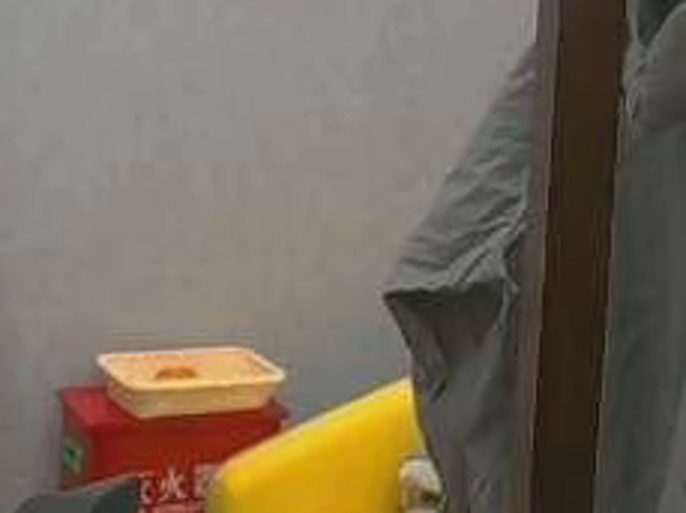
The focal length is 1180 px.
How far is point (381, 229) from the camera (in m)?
2.33
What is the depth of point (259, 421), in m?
2.00
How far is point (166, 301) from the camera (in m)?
2.14
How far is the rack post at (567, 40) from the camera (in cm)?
63.2
